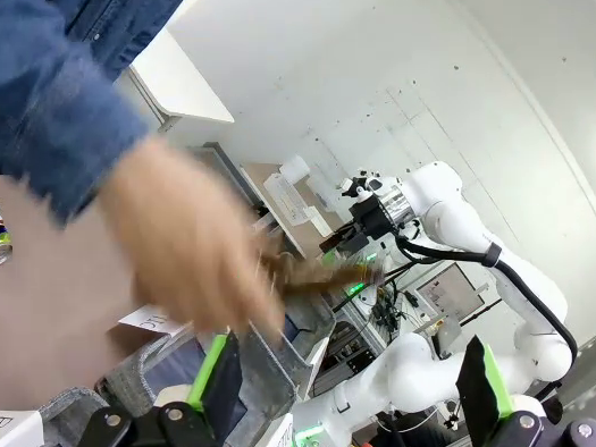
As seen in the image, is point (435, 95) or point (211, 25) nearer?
point (211, 25)

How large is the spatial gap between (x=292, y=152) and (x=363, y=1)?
4.534ft

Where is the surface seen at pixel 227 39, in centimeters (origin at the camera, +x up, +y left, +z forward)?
(118.7, 46.1, 245.1)

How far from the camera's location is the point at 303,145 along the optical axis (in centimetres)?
340.0

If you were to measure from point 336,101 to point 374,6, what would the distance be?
883 millimetres

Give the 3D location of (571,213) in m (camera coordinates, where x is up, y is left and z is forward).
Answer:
(0.106, -2.169, 2.777)

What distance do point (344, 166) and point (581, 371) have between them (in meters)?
2.594

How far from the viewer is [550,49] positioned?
2140 millimetres

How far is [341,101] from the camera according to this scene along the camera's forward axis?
3261 millimetres

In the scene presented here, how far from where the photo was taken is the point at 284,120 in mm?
3419

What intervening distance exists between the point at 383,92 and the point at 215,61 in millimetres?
1355

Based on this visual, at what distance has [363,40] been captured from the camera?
313.9 centimetres

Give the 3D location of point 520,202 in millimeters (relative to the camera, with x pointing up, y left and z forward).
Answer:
(185, -1742, 2912)

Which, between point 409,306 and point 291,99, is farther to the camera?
point 291,99

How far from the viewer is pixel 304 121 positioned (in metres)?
3.368

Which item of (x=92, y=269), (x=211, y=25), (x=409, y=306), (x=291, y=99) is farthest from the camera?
(x=291, y=99)

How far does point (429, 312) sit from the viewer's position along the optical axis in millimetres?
2571

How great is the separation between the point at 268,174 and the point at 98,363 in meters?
1.718

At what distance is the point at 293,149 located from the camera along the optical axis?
3.430 meters

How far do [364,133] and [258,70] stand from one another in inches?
38.58

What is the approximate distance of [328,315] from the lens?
1.021 m

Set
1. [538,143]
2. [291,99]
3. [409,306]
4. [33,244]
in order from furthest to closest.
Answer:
1. [291,99]
2. [538,143]
3. [409,306]
4. [33,244]
